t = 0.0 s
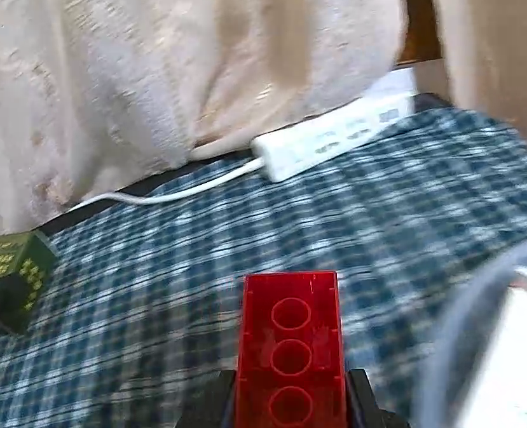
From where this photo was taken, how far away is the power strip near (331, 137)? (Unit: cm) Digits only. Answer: 40.0
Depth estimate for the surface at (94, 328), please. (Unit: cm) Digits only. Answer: 29.2
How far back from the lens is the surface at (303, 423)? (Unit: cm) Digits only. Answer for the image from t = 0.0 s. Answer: 9.2
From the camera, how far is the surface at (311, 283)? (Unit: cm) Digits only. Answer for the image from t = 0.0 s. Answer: 12.8
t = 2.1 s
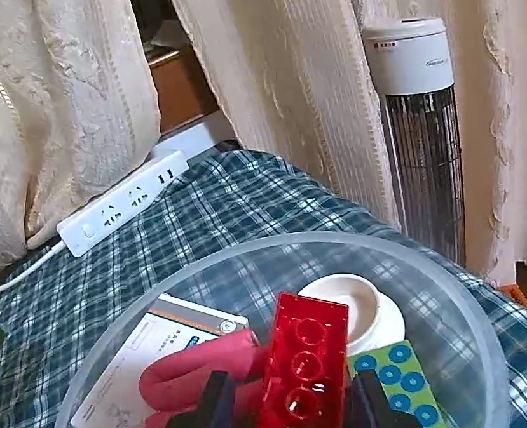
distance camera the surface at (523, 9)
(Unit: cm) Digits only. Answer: 62.7
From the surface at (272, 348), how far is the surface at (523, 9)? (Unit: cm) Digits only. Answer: 89.1
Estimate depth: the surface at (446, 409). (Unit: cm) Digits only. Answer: 14.3
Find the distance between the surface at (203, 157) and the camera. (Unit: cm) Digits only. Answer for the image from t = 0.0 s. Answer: 46.3
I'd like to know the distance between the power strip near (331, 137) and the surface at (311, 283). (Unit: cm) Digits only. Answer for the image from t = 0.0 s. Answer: 29.6
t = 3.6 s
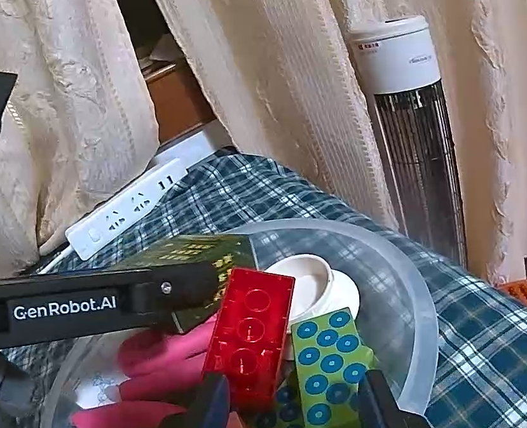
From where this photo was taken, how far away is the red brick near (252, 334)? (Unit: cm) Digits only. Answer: 16.4
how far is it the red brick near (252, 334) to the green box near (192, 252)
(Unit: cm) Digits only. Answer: 6.4
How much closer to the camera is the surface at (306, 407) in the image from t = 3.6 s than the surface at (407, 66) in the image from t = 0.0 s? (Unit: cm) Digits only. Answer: 36.1
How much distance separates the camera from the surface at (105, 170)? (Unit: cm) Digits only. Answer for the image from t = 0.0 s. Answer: 48.6
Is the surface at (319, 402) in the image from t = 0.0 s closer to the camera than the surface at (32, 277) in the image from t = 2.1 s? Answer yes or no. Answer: Yes.
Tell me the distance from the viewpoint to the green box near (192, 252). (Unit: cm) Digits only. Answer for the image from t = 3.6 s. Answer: 20.8
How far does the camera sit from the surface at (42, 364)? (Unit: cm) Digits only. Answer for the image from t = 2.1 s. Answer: 28.1
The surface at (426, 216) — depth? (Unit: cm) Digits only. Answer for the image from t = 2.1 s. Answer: 63.1
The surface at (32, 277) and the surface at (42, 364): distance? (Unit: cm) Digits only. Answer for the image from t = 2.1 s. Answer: 20.9
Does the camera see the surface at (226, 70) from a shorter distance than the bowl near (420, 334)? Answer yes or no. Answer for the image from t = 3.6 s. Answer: No.
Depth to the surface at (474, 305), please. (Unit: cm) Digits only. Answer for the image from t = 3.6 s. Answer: 17.3
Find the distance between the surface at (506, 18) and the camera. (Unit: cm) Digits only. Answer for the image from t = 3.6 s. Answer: 64.6
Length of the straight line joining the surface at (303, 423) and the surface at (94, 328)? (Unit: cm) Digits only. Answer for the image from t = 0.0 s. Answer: 25.3
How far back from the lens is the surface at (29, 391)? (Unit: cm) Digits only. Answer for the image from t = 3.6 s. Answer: 11.9
